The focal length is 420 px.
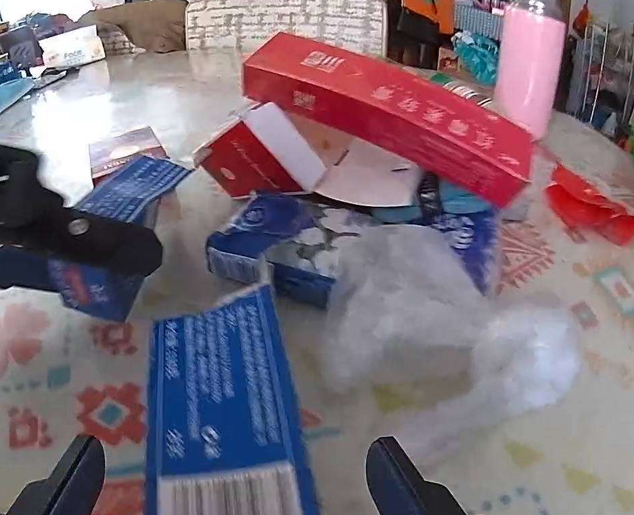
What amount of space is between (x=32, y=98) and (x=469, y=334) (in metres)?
0.768

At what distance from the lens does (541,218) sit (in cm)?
27.3

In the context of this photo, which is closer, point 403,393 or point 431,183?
point 403,393

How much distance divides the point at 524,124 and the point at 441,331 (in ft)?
1.198

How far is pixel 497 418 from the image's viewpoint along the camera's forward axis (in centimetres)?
14.8

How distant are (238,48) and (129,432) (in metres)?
0.775

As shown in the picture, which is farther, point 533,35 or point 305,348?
point 533,35

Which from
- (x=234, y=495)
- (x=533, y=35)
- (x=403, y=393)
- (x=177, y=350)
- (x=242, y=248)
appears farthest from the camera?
(x=533, y=35)

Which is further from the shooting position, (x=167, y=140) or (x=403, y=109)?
(x=167, y=140)

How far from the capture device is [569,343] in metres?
0.136

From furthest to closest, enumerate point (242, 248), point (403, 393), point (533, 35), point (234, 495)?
1. point (533, 35)
2. point (242, 248)
3. point (403, 393)
4. point (234, 495)

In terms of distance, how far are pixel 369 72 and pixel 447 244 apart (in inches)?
3.26

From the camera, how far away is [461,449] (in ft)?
0.449

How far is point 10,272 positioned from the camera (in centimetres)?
14.3

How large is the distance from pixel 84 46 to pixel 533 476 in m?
1.038

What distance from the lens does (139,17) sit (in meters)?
0.800

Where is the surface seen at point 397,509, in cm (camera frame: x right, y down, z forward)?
(2.2, 5.8, 8.4)

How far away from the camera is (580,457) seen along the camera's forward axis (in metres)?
0.133

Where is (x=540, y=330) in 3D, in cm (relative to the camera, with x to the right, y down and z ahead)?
(8.2, 2.2, 13.3)

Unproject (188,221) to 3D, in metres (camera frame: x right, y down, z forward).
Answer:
(-0.076, -0.023, 0.242)

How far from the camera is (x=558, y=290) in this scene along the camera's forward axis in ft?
0.695

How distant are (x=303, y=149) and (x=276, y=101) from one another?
1.03 inches

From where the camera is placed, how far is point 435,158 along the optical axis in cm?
17.4
